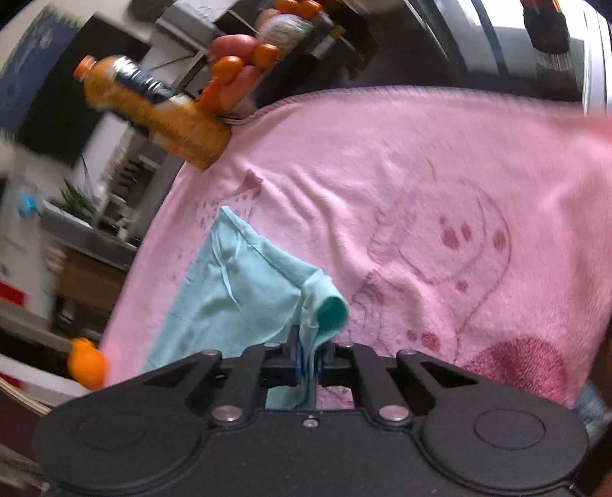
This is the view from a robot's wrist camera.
The pink towel seen at (440, 214) lies at a distance from the point at (134, 367) of about 17.8 inches.
The z-distance from the camera to the pink towel seen at (440, 214) is 5.4 inches.
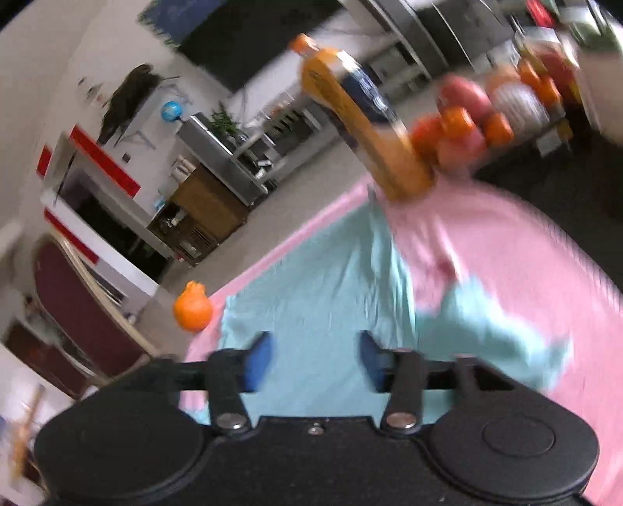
The pink cloth seen at (505, 249) lies at a distance from the point at (500, 352) of about 4.7 inches.
The z-distance from the camera to the pink cloth seen at (505, 249) is 10.3 inches.
